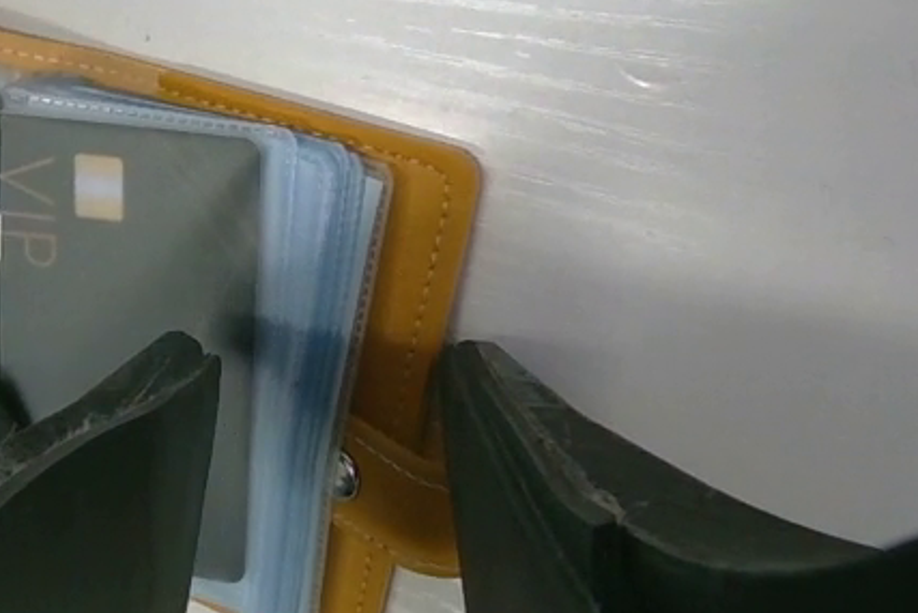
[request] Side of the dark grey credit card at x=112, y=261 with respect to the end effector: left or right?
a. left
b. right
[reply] a
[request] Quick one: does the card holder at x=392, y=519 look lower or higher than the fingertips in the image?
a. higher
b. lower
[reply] b
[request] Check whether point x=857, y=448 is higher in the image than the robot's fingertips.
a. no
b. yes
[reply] a
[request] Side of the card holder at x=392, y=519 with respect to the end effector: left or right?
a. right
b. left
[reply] a
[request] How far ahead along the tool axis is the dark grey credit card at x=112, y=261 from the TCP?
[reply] 0.017 metres
